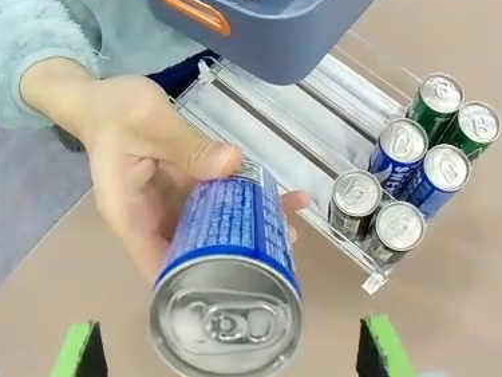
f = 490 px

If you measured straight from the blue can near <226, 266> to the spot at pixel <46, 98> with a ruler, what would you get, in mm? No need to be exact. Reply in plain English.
About 214 mm apart.
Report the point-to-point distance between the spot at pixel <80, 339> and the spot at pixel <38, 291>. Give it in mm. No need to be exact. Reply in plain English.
Around 557 mm, point to point.
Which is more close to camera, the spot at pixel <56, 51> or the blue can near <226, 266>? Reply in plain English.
The blue can near <226, 266> is nearer the lens.
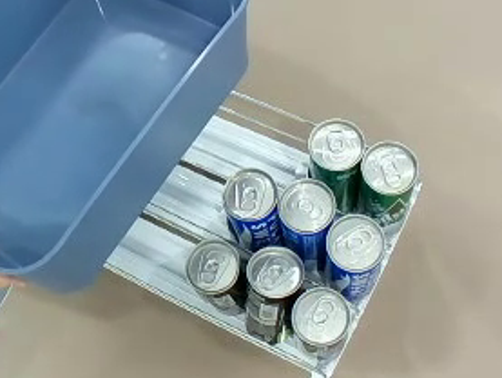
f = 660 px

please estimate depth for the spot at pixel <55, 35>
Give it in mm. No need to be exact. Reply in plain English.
592 mm from the camera.
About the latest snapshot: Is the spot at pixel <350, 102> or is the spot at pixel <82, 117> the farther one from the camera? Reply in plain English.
The spot at pixel <350, 102>, by depth.
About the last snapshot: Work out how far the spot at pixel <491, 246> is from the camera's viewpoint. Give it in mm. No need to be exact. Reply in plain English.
That's 693 mm.
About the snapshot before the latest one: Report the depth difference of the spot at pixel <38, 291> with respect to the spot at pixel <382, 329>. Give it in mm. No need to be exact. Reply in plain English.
Around 482 mm, I think.
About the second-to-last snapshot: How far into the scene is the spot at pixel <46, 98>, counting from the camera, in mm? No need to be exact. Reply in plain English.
Its depth is about 299 mm.
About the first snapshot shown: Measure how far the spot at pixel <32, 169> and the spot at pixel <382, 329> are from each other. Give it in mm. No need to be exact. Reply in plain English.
Estimated: 1750 mm.
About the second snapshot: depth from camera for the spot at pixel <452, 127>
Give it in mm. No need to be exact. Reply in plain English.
About 747 mm from the camera.
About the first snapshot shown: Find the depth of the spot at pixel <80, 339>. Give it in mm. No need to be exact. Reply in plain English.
I'd estimate 124 mm.
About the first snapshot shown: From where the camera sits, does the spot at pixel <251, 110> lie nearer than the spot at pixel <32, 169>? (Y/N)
Y.
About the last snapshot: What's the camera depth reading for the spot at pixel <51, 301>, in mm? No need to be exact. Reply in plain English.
It's 723 mm away.
